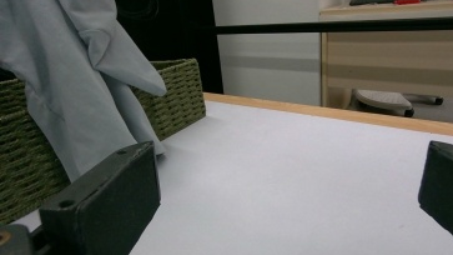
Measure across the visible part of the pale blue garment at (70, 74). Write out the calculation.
Physical size ≈ 14.2 cm
Endpoints: (28, 101), (129, 38)
Apparent size = sqrt((129 - 28)^2 + (101 - 38)^2) = 119 px
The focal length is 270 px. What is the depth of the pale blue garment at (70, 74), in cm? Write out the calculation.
Depth = focal length * physical size / apparent size = 270 * 14.2 / 119 = 32.2 cm
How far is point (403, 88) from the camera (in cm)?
139.5
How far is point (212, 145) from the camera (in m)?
0.450
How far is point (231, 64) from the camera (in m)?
1.834
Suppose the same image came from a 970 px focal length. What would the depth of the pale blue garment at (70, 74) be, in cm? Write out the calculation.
Depth = focal length * physical size / apparent size = 970 * 14.2 / 119 = 115.7 cm
